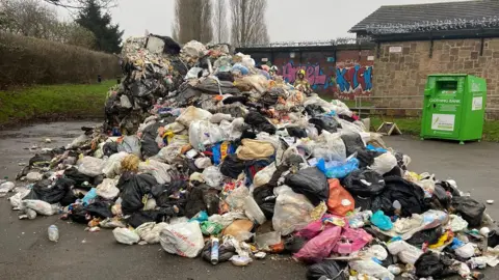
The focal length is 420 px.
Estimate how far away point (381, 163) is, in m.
5.21
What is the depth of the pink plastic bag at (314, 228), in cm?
415.6
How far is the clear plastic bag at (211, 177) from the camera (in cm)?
560.5
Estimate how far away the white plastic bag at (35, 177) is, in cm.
707.2
